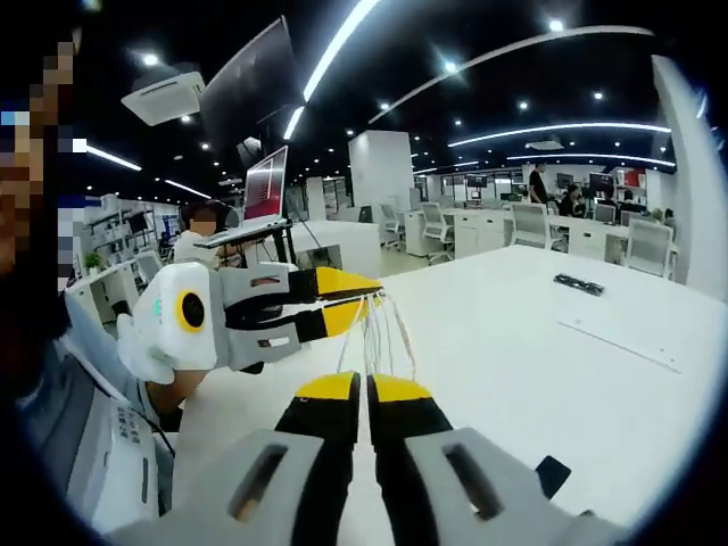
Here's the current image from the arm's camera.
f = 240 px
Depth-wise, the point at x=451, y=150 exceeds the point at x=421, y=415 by 4.89 meters.
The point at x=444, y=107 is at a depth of 3.47 meters.
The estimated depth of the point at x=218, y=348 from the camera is 0.10 meters.
